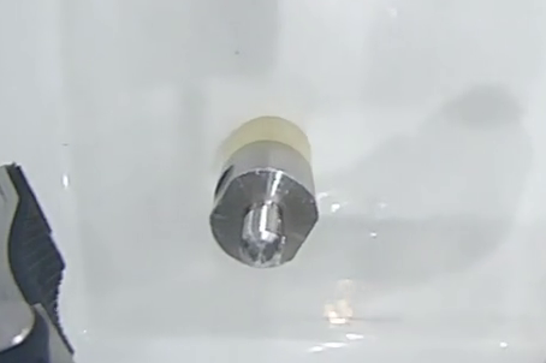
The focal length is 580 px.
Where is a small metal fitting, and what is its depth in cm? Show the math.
Location: (263, 213)
Endpoints: (216, 190), (317, 215)
Span in the image = √((317 − 216)² + (215 − 190)²) = 104 px
True span ≈ 2.4 cm
Distance from the camera = focal length × true span / span in the image = 580 × 2.4 / 104 = 13.4 cm
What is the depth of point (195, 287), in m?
0.19
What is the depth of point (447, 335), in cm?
19.9
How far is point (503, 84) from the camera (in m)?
0.17
